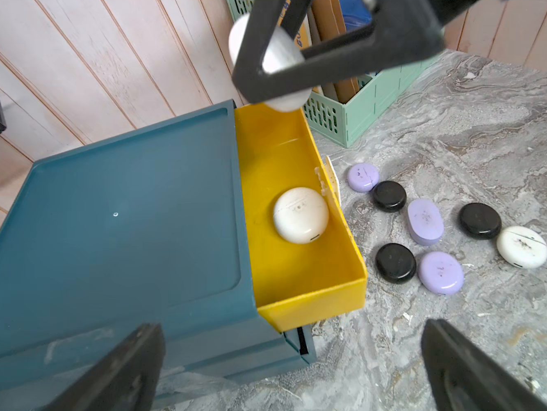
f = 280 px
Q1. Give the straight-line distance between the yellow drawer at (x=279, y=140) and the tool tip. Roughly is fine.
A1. ~199 millimeters.

